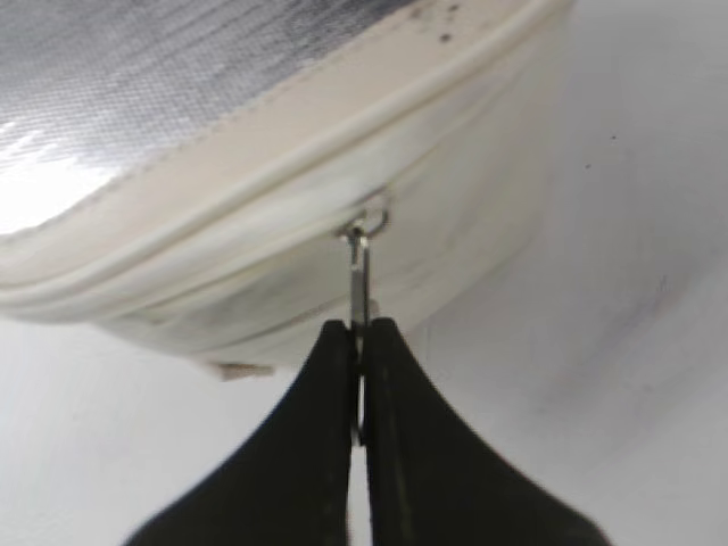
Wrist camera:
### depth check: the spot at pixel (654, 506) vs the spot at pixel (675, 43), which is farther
the spot at pixel (675, 43)

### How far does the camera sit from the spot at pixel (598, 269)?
roughly 20.8 cm

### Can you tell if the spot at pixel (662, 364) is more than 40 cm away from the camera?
no

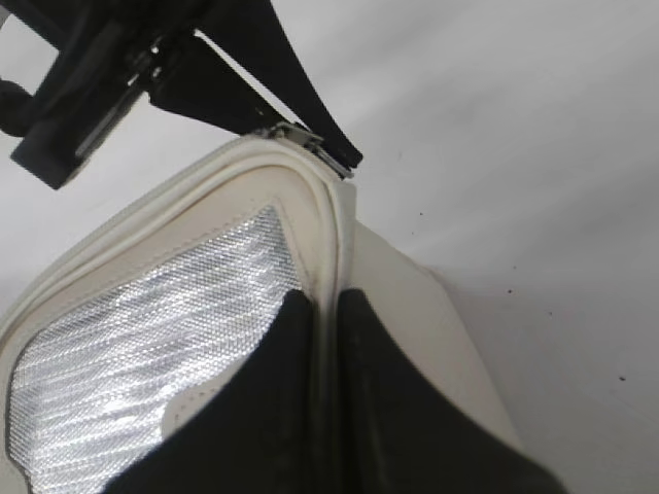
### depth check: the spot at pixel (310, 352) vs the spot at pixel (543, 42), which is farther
the spot at pixel (543, 42)

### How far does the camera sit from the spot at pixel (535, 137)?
roughly 24.3 cm

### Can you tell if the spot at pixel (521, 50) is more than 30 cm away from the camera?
no

